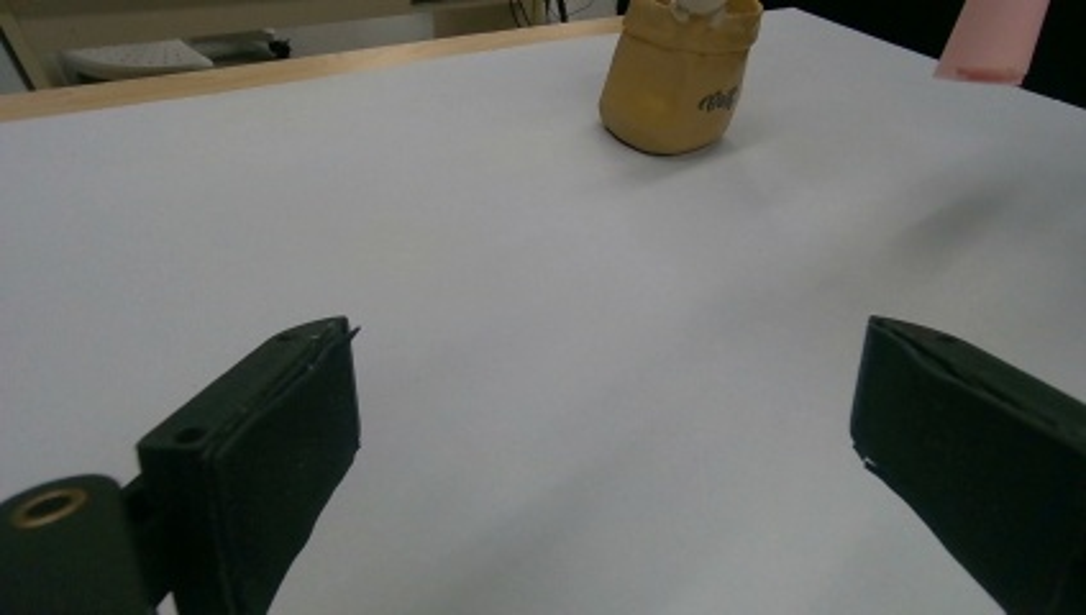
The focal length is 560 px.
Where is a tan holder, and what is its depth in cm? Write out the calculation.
Pixel: (672, 85)
Endpoints: (615, 50), (737, 87)
Apparent size = sqrt((737 - 615)^2 + (87 - 50)^2) = 127 px
Actual size ≈ 7.3 cm
Depth = focal length * actual size / apparent size = 560 * 7.3 / 127 = 32.2 cm
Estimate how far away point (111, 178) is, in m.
0.264
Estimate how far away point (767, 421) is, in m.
0.193
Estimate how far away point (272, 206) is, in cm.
25.9
